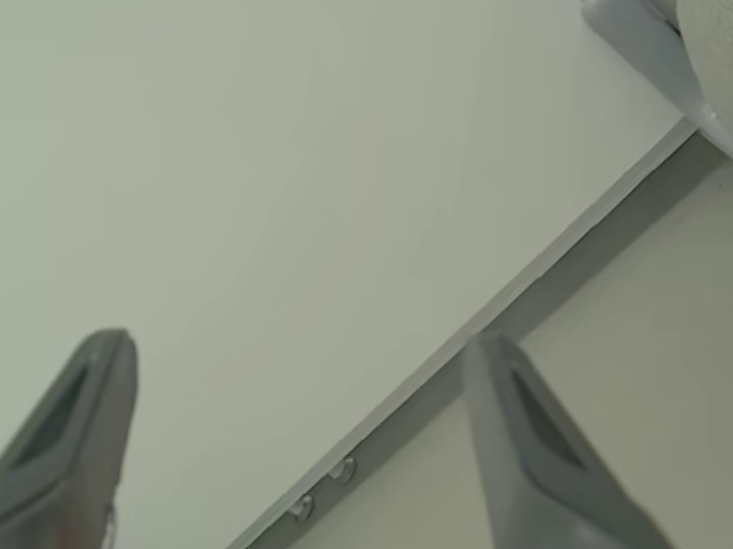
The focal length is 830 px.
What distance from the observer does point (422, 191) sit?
0.86m

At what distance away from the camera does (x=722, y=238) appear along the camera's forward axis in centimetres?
84.2

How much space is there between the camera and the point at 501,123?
2.717 ft

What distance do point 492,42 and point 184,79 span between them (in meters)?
0.28

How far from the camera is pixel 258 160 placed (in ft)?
2.69

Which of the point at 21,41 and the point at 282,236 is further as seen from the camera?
the point at 282,236

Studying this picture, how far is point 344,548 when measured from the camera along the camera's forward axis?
3.414 feet

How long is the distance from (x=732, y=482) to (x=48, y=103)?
0.69 meters

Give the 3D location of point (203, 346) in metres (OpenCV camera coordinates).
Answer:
(-0.185, 0.081, 0.923)

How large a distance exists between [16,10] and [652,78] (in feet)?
1.92

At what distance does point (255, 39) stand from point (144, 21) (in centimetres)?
10.1

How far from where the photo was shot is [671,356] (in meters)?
0.81

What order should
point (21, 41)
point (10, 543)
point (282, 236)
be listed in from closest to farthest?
point (10, 543) → point (21, 41) → point (282, 236)

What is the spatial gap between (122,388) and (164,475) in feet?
3.20

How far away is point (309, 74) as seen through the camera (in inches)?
30.83

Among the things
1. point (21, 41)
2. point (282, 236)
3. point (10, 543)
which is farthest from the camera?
point (282, 236)

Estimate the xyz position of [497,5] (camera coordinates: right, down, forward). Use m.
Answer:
(0.116, -0.238, 0.772)

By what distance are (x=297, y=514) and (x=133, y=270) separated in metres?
0.46

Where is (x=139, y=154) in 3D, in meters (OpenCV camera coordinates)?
(-0.222, -0.119, 0.802)

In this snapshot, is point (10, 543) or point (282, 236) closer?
point (10, 543)

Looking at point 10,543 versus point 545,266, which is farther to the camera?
point 545,266

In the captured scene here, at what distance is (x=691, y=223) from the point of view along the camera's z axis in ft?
2.91

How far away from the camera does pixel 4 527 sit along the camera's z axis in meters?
0.07
